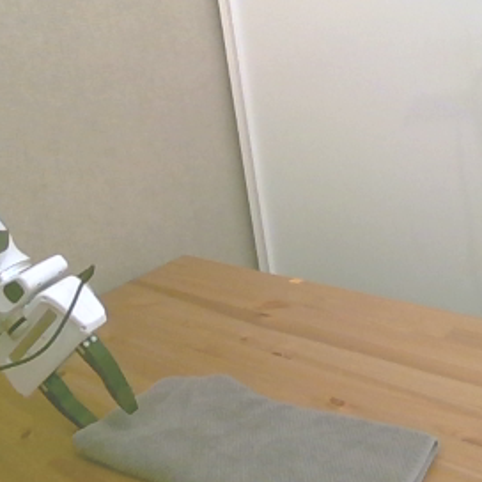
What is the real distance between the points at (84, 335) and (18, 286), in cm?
9.4
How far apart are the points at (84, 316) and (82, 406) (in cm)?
15.9
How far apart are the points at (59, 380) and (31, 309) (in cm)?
12.2
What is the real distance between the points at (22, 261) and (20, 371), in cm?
14.3
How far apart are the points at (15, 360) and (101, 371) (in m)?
0.14
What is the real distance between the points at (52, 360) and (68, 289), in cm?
10.1
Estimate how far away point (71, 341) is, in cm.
80.9
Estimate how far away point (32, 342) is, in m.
0.85
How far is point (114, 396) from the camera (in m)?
0.82
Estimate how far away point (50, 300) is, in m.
0.79
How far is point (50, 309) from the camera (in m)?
0.81
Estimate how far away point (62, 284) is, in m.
0.81
